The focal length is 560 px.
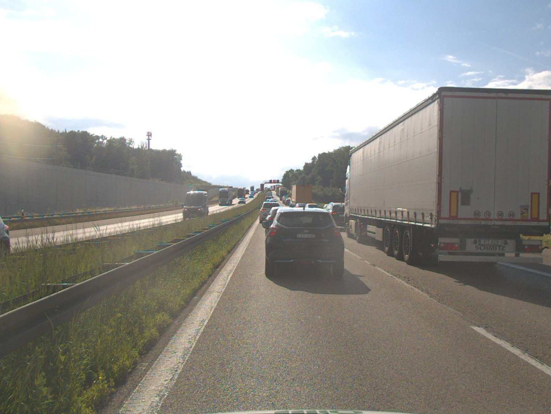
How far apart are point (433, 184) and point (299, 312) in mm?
5697

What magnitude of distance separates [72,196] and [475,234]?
6361cm

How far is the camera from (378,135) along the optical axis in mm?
19047

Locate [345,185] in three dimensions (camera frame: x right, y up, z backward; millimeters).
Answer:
(3570, 1061, -28212)

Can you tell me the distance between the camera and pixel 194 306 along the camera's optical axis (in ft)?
28.1

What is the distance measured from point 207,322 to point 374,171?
44.7 ft

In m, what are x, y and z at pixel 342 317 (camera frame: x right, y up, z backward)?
(0.94, -1.46, -7.75)

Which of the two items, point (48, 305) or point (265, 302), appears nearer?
point (48, 305)

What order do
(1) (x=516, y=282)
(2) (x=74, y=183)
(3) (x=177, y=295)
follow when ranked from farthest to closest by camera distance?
(2) (x=74, y=183) → (1) (x=516, y=282) → (3) (x=177, y=295)

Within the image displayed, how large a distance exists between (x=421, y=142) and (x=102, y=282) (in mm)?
9835

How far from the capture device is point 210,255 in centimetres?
1457

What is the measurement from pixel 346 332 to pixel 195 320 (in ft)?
6.75

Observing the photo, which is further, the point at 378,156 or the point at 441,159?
the point at 378,156

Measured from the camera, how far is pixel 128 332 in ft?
19.3

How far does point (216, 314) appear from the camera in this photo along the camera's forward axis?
7.90m

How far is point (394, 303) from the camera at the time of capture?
901 cm

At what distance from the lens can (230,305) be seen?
338 inches

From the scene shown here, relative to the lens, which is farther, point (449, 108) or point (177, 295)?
point (449, 108)

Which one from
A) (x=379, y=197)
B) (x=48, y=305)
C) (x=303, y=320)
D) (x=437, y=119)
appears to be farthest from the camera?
(x=379, y=197)

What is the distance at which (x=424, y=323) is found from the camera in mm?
7477

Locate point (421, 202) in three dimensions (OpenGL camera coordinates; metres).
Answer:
(3.42, 0.09, -12.96)

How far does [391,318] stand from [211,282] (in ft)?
15.0

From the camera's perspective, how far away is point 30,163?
58325 millimetres
